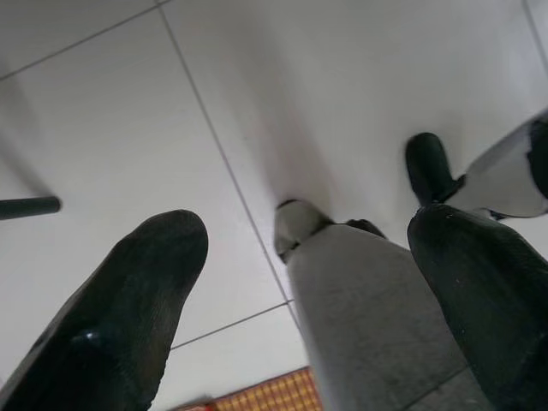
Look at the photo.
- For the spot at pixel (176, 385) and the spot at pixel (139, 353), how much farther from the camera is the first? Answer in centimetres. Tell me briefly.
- 58.5 cm behind.
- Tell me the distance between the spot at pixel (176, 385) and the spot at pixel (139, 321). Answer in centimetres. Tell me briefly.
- That's roughly 68.8 cm.
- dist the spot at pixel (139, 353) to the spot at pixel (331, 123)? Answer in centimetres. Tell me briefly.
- roughly 57.8 cm
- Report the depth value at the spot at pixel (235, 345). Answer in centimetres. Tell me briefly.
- Somewhere near 64.1 cm.
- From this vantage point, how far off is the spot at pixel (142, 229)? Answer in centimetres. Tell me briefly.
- Its depth is about 8.0 cm.
